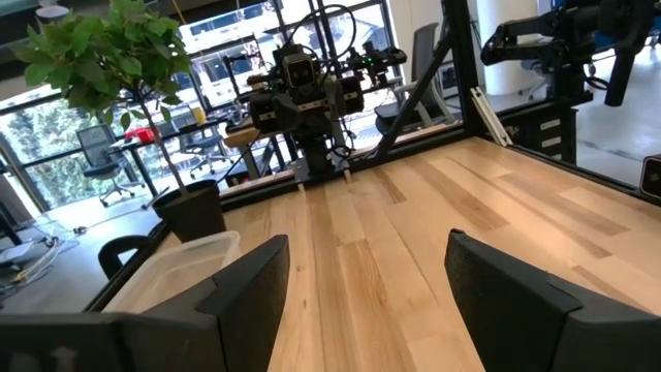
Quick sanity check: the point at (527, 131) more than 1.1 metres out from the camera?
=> No.
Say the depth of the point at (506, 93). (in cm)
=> Approx. 386.8 centimetres.
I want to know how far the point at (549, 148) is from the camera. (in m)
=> Approx. 0.770 metres.
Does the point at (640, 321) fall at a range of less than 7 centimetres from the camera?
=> Yes.
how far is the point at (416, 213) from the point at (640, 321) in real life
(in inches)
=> Approx. 18.5 inches.
